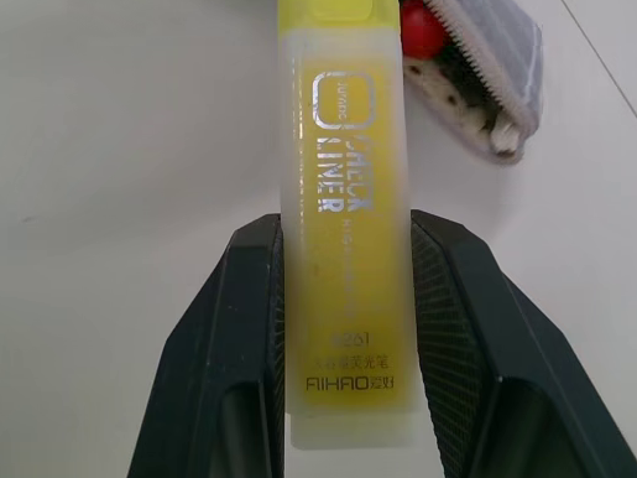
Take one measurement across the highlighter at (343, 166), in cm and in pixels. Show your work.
Physical size ~ 2.2 cm
Opposite edges: (285, 168), (406, 164)
Apparent size = sqrt((406 - 285)**2 + (168 - 164)**2) = 121 px
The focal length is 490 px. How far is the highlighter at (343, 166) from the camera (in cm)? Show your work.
Depth = focal length * physical size / apparent size = 490 * 2.2 / 121 = 8.9 cm
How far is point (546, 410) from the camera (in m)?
0.056
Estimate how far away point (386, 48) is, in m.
0.093
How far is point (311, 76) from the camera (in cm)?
9.1
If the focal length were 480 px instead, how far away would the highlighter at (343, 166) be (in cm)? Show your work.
Depth = focal length * physical size / apparent size = 480 * 2.2 / 121 = 8.7 cm
